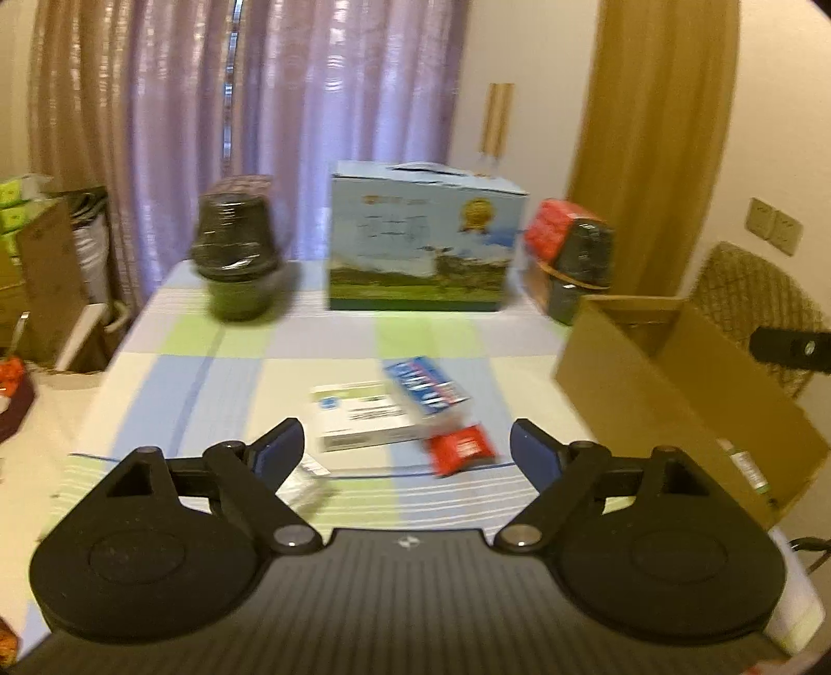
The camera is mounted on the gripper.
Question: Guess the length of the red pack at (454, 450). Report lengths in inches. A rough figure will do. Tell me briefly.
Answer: The real-world length of the red pack at (454, 450) comes to approximately 2 inches.

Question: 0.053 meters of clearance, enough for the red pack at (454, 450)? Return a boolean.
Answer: true

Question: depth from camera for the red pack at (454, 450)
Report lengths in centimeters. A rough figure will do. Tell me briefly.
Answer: The z-distance from the camera to the red pack at (454, 450) is 36 centimeters.

